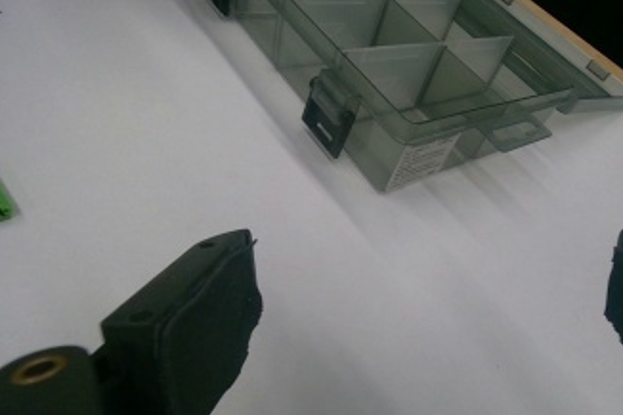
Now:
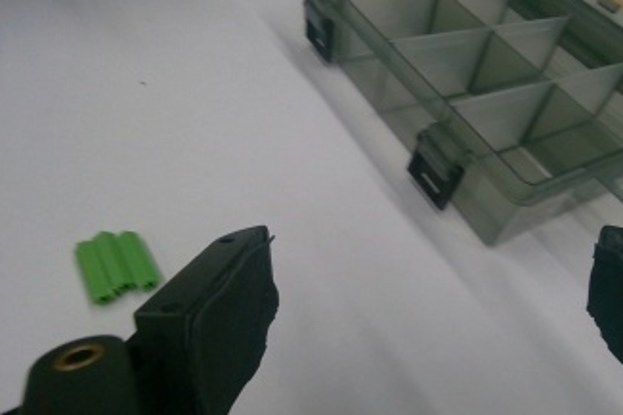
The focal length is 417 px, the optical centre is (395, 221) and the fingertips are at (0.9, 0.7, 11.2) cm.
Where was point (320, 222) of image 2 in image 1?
[209, 164]
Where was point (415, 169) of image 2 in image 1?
[311, 119]
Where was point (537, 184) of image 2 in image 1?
[420, 123]
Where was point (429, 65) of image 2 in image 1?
[328, 23]
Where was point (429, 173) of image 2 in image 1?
[322, 121]
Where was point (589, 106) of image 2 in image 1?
[480, 74]
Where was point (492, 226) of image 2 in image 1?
[382, 172]
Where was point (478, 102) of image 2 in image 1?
[371, 53]
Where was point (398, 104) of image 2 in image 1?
[298, 61]
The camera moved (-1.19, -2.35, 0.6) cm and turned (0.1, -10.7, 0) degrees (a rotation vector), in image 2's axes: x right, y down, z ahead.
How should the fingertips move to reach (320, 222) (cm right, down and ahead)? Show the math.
Match in image 1: (209, 164)
Lens distortion: small
With the camera's turn undone = (209, 164) rotated by (-0.1, 10.7, 0) degrees = (296, 168)
Shift in y = 168 - 222 = -54 px
Pixels from centre = 168 - 221 = -53 px
Depth = (focal length * move down - pixels from centre * move ahead) / shift = (417 * (-2.35) - (-53) * 0.6) / (-54) = (-979.95 - (-31.8)) / (-54) = -948.15 / (-54) = 17.6 cm
Right of the camera = (x - centre x) * depth / focal length = (320 - 395) * 17.6 / 417 = -3.2 cm
Down from the camera = (y - centre y) * depth / focal length = (222 - 221) * 17.6 / 417 = 0.0 cm
From the fingertips = (right, down, depth) - fingertips = (-3.2, 0.0, 17.6) - (0.9, 0.7, 11.2) = (-4.1, -0.7, 6.4) cm
If I closed now, would that point be between the fingertips? no
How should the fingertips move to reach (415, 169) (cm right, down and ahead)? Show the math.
Match in image 1: (311, 119)
Lens distortion: small
With the camera's turn undone = (311, 119) rotated by (-0.1, 10.7, 0) degrees = (390, 122)
Shift in y = 122 - 169 = -47 px
Pixels from centre = 122 - 221 = -99 px
Depth = (focal length * move down - pixels from centre * move ahead) / shift = (417 * (-2.35) - (-99) * 0.6) / (-47) = (-979.95 - (-59.4)) / (-47) = -920.55 / (-47) = 19.6 cm
Right of the camera = (x - centre x) * depth / focal length = (415 - 395) * 19.6 / 417 = 0.9 cm
Down from the camera = (y - centre y) * depth / focal length = (169 - 221) * 19.6 / 417 = -2.4 cm
From the fingertips = (right, down, depth) - fingertips = (0.9, -2.4, 19.6) - (0.9, 0.7, 11.2) = (0.0, -3.1, 8.4) cm
If I closed now, would that point be between the fingertips? no
